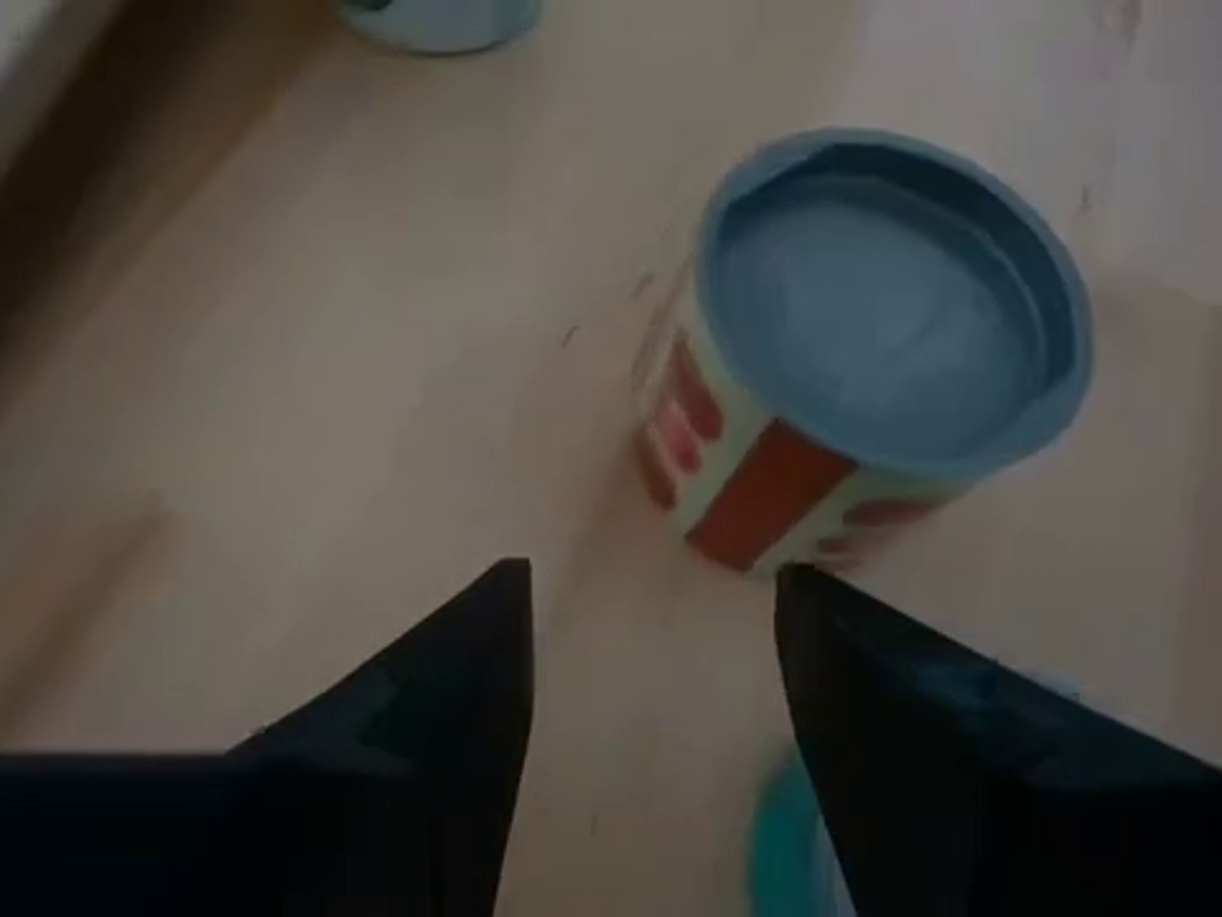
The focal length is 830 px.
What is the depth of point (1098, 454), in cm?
19.1
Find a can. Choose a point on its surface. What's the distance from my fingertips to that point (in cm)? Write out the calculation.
Where the fingertips would meet: at (672, 610), depth ≈ 11.0 cm
Can: at (864, 360), depth ≈ 12.8 cm
Ahead = object depth − fingertip depth = 12.8 − 11.0 = 1.8 cm
Right of the fingertips ≈ 3.1 cm
Down from the fingertips ≈ -3.5 cm
Total distance = √(ahead² + right² + down²) = √(1.8² + 3.1² + (-3.5)²) = 5.0 cm
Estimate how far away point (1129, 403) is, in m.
0.198
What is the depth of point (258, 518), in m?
0.160
